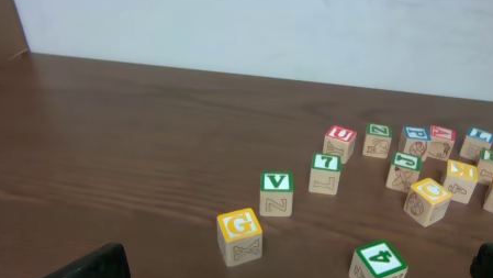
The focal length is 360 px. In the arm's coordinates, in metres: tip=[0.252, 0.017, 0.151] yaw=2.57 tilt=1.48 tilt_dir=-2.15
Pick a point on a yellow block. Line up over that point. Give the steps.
Yellow block: at (241, 225)
Where the gripper would land: below the picture
Error right in the picture ≈ -0.034 m
Error up in the picture ≈ 0.145 m
Picture right, in the arm's axes = (cos(yaw), sin(yaw)) = (cos(2.57), sin(2.57)) = (-0.841, 0.541)
Picture up, in the arm's axes = (-sin(yaw), cos(yaw)) = (-0.541, -0.841)
Move = error right × picture right + error up × picture up = -0.034 × (-0.841, 0.541) + 0.145 × (-0.541, -0.841) = (-0.050, -0.140) m
New position = tip + move = (0.252, 0.017) + (-0.050, -0.140) = (0.202, -0.123) m
Length of the move = √((-0.050)² + (-0.140)²) = 0.149 m
Lined up already (within 0.02 m)? 0.149 ≥ 0.02, so no
